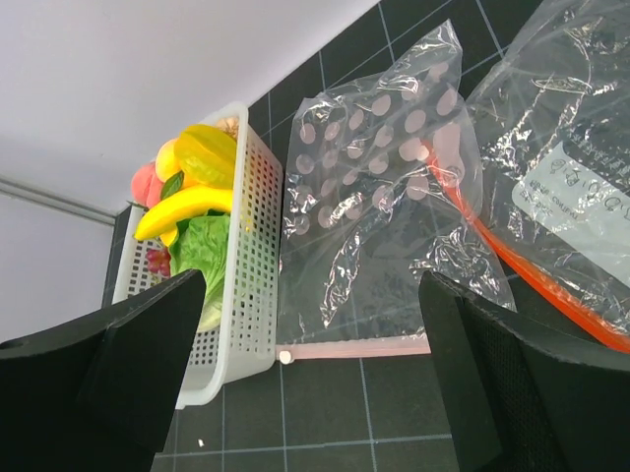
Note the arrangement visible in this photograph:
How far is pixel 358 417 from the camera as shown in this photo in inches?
13.92

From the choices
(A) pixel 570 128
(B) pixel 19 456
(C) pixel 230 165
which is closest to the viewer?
(B) pixel 19 456

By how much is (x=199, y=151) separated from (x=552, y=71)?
1.140 feet

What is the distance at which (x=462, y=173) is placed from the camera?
1.167 ft

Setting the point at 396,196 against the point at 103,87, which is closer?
the point at 396,196

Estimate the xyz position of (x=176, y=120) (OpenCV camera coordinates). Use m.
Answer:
(-0.254, -0.209, 0.698)

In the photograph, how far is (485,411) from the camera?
3.52 inches

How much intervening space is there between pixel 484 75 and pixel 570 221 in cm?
17.3

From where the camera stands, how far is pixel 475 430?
0.09 m

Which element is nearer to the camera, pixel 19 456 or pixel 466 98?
pixel 19 456

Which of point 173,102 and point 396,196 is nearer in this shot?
point 396,196

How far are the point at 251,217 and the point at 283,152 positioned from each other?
0.15m

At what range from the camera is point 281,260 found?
484 mm

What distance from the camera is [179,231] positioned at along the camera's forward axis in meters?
0.44

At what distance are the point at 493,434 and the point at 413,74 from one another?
395 millimetres

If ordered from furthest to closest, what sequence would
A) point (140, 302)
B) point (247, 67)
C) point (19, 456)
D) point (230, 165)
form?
point (247, 67)
point (230, 165)
point (140, 302)
point (19, 456)

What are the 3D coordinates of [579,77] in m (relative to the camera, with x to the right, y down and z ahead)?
(0.207, -0.125, 0.300)

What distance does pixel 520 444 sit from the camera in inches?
3.05

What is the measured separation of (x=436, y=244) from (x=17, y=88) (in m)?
0.69

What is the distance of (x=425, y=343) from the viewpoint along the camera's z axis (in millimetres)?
327

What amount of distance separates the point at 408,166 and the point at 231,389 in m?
0.34

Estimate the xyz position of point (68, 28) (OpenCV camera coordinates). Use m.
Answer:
(-0.346, -0.289, 0.531)

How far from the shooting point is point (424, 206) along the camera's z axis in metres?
0.37
